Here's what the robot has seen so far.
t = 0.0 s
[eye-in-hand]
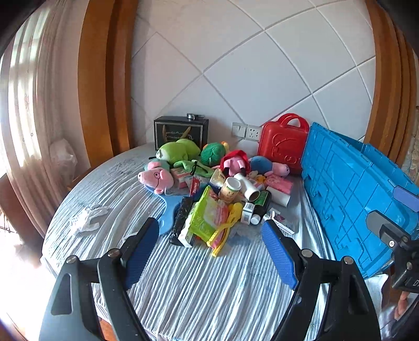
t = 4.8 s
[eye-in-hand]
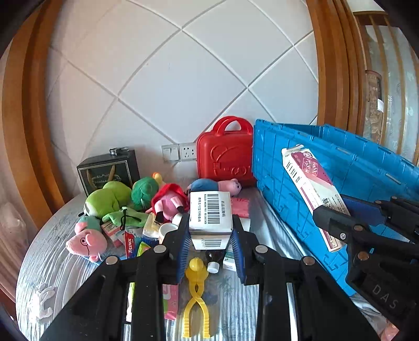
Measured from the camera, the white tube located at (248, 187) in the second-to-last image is 48.4 centimetres away.
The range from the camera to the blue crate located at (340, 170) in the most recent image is 21.2 centimetres.
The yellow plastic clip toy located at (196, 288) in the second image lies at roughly 29.9 centimetres from the camera.
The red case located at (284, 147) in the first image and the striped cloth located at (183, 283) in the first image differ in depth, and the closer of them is the striped cloth.
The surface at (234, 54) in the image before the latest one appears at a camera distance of 62.9 centimetres.
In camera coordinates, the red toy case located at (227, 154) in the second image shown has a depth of 59.8 centimetres.
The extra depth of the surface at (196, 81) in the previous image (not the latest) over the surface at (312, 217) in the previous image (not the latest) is 25.5 centimetres.
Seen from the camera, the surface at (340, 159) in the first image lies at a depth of 34.4 centimetres.
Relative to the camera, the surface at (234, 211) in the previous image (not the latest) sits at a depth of 46.8 centimetres.
